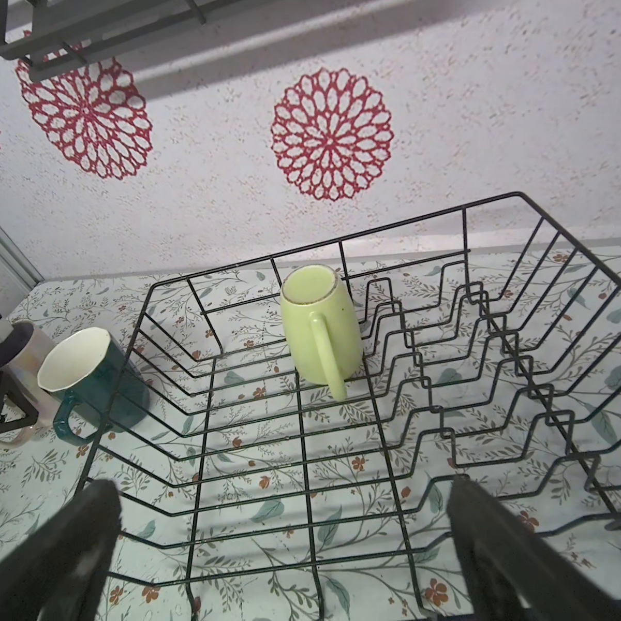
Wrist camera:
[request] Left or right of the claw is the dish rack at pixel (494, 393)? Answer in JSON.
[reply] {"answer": "right"}
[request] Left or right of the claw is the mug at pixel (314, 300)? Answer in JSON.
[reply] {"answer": "right"}
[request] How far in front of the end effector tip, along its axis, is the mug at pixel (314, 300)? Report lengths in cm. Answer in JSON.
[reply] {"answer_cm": 22.7}
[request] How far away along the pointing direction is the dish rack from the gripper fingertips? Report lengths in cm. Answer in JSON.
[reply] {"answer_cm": 21.4}
